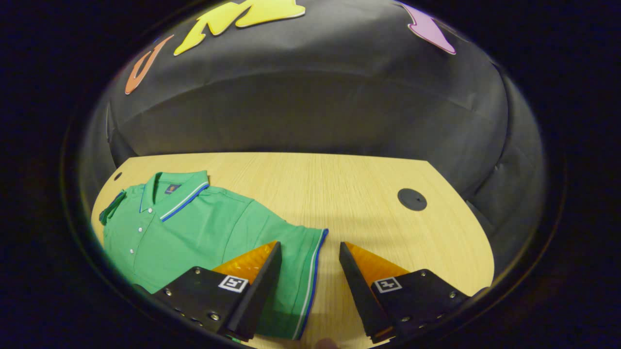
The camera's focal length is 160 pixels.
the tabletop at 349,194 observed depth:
219 mm
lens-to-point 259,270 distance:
87 mm
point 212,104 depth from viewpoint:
246 mm
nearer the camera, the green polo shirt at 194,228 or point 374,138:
the green polo shirt at 194,228
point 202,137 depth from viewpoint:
303 mm
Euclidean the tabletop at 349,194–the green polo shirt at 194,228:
221 mm
